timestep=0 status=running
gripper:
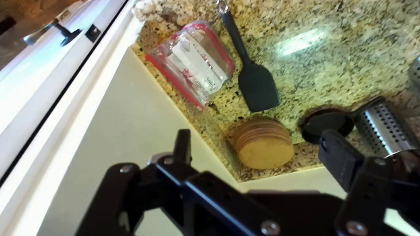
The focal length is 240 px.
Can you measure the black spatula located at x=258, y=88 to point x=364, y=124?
0.33 meters
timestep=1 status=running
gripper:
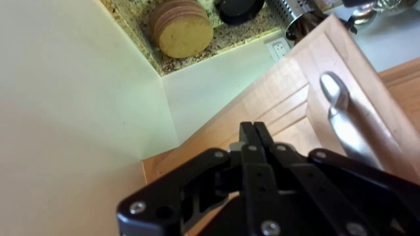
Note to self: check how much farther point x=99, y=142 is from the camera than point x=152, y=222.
0.26 meters
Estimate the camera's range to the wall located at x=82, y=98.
0.34 meters
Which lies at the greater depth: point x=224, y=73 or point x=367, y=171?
Point x=224, y=73
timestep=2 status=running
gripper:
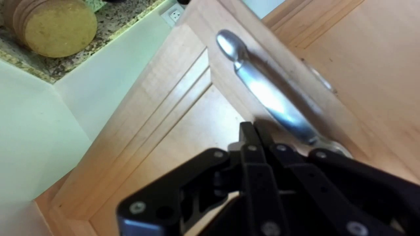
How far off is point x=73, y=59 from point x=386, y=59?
0.76 meters
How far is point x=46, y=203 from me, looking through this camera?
0.34 meters
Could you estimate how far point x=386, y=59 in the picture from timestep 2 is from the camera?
0.33 meters
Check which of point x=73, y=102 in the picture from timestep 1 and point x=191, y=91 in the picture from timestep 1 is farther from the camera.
Point x=191, y=91 in the picture from timestep 1
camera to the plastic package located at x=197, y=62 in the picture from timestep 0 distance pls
0.54 meters
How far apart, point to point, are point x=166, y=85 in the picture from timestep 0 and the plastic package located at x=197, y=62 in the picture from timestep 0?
0.09 meters
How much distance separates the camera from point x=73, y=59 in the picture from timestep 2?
0.71 meters
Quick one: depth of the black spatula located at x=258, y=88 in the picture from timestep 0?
0.66 meters
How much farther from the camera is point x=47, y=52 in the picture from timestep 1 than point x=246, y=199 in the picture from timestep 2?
0.22 meters
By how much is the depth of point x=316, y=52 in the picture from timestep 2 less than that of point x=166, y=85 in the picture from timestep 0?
0.22 meters
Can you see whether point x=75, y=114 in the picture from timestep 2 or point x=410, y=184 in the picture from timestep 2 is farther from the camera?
Point x=75, y=114 in the picture from timestep 2
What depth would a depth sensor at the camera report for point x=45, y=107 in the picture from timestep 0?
0.43 meters
